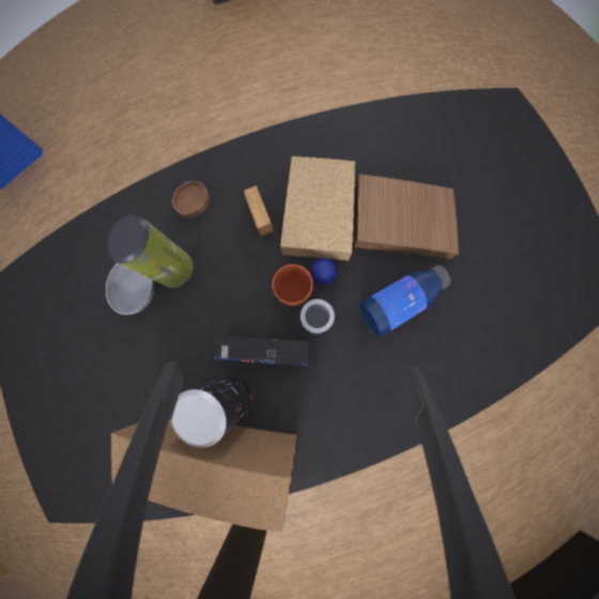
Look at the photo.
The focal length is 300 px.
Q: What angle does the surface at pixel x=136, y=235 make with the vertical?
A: 89°
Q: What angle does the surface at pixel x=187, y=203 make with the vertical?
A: 90°
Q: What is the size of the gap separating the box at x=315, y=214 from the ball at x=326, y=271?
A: 0.2 in
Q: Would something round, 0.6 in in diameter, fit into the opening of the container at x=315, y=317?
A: Yes
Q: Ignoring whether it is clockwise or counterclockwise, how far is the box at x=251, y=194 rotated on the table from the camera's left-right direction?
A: 69°
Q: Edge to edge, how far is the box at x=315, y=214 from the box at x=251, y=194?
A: 0.6 in
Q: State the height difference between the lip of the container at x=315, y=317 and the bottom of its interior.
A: 1.6 in
